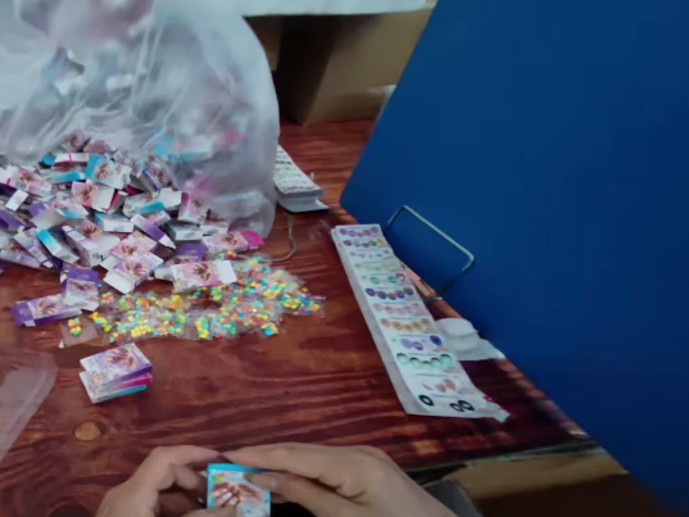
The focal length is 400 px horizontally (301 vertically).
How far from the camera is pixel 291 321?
50.6 centimetres

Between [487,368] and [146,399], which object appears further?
[487,368]

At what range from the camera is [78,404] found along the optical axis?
31.2 cm

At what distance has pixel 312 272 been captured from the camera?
24.01 inches

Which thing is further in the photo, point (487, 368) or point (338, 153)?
point (338, 153)

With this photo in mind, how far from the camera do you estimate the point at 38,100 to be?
521 mm

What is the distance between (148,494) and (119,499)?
1.8 centimetres

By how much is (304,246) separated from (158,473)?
1.648ft

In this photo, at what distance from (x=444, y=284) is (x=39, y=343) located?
0.493m

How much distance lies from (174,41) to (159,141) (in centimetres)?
16.0

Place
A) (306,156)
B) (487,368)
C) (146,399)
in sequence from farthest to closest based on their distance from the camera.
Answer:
1. (306,156)
2. (487,368)
3. (146,399)

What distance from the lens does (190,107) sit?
21.98 inches

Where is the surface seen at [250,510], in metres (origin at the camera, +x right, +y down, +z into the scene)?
(-0.046, 0.216, 0.244)

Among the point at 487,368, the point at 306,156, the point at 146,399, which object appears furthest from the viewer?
the point at 306,156

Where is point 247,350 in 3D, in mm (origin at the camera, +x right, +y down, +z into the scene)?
(-90, 130, 445)

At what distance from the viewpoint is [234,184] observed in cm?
60.0

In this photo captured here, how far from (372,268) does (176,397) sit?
1.074 feet

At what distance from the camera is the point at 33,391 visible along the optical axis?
303mm

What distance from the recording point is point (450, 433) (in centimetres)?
43.7

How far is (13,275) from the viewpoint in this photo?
0.431m

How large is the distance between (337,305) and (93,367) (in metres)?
0.324

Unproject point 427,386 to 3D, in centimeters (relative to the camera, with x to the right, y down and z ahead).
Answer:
(7.5, 15.9, 44.2)
